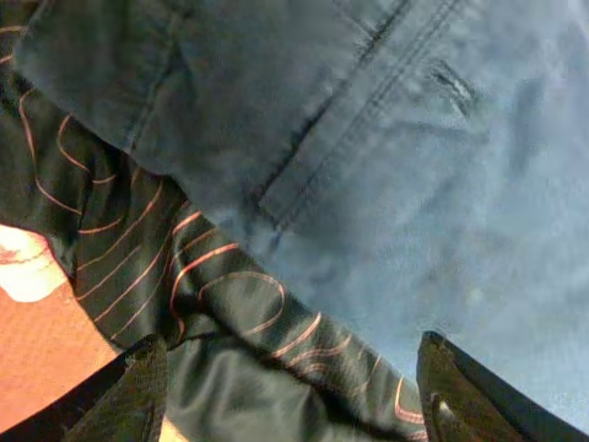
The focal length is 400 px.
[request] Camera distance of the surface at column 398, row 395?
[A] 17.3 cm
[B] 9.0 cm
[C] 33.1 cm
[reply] [A] 17.3 cm
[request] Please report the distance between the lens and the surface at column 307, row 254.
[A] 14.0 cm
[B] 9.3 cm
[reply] [A] 14.0 cm
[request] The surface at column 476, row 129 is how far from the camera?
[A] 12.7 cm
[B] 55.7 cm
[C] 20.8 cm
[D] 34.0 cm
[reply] [A] 12.7 cm
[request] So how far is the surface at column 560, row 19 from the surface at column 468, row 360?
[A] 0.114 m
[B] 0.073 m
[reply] [A] 0.114 m
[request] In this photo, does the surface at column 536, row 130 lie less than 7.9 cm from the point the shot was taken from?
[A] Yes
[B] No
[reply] [B] No
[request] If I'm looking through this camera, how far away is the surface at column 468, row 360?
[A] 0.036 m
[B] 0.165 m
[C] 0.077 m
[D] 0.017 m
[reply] [C] 0.077 m
